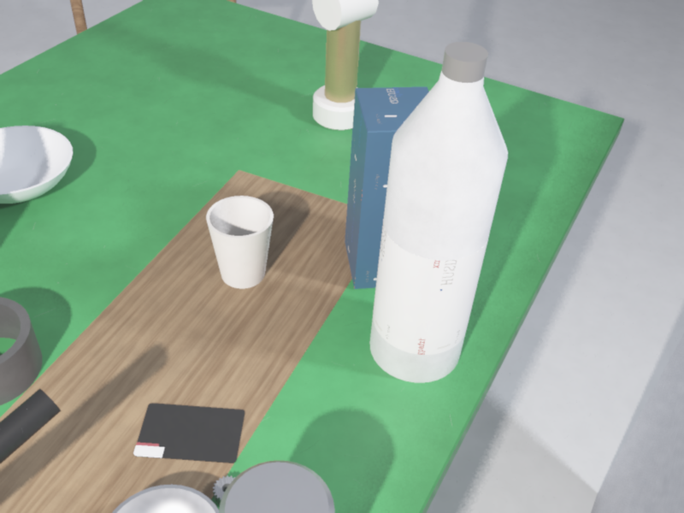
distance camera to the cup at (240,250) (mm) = 724
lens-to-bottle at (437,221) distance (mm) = 560
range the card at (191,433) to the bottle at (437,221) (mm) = 280
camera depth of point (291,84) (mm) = 1084
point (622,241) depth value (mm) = 2219
